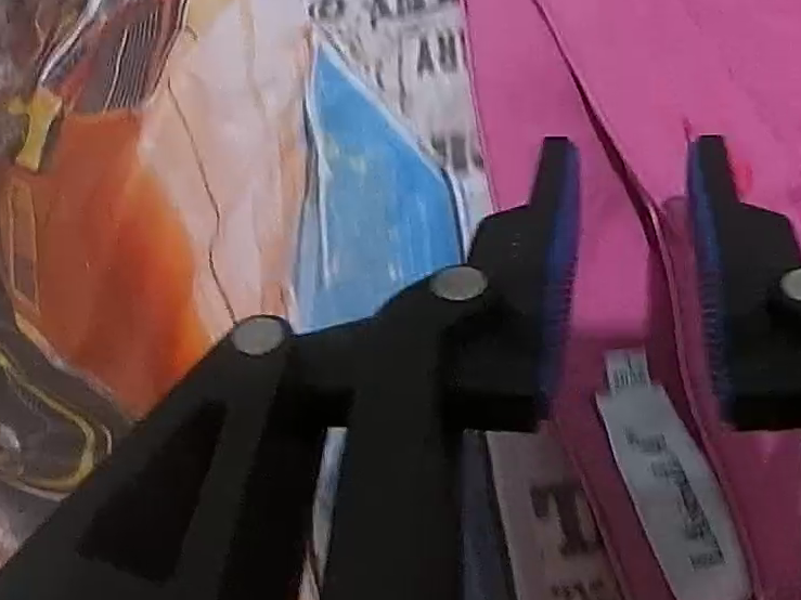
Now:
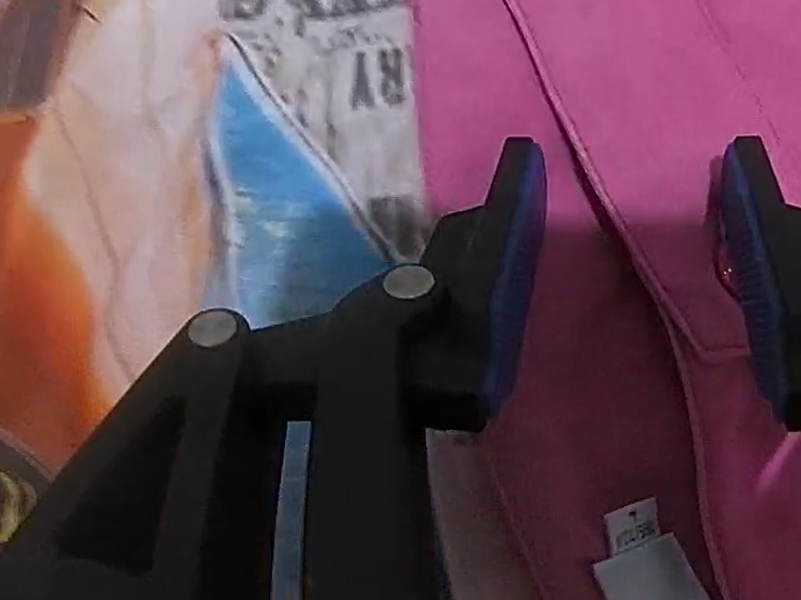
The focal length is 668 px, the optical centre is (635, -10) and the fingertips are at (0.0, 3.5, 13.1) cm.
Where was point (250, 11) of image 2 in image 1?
[333, 13]
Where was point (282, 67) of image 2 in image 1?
[362, 49]
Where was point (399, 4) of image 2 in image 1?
[451, 3]
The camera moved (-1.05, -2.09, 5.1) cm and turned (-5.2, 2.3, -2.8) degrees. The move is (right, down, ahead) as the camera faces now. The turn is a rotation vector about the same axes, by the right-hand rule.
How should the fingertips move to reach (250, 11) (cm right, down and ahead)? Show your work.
Match in image 1: (333, 13)
Lens distortion: noticeable, but triangulation still works here
With the camera's turn undone = (333, 13) rotated by (5.2, -2.3, 2.8) degrees = (300, -64)
Disparity in y = -64 − 11 = -75 px
Pixels from centre = -64 − (-10) = -54 px
Depth = (focal length × move down − pixels from centre × move ahead) ÷ disparity = (668 × (-2.09) − (-54) × 5.1) ÷ (-75) = (-1396.12 − (-275.4)) ÷ (-75) = -1120.72 ÷ (-75) = 14.9 cm
Right of the camera ≈ -9.7 cm
Down from the camera ≈ 0.5 cm
Offset = (right, down, depth) − fingertips = (-9.7, 0.5, 14.9) − (0.0, 3.5, 13.1) = (-9.7, -3.0, 1.8) cm
Between the fingers? no
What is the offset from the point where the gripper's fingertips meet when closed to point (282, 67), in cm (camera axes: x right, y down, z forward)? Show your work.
Match in image 1: (362, 49)
Lens distortion: noticeable, but triangulation still works here
With the camera's turn undone = (362, 49) rotated by (5.2, -2.3, 2.8) degrees = (330, -26)
Disparity in y = -26 − 67 = -93 px
Pixels from centre = -26 − (-10) = -16 px
Depth = (focal length × move down − pixels from centre × move ahead) ÷ disparity = (668 × (-2.09) − (-16) × 5.1) ÷ (-93) = (-1396.12 − (-81.6)) ÷ (-93) = -1314.52 ÷ (-93) = 14.1 cm
Right of the camera ≈ -8.3 cm
Down from the camera ≈ 1.8 cm
Offset = (right, down, depth) − fingertips = (-8.3, 1.8, 14.1) − (0.0, 3.5, 13.1) = (-8.3, -1.7, 1.0) cm
Between the fingers? no
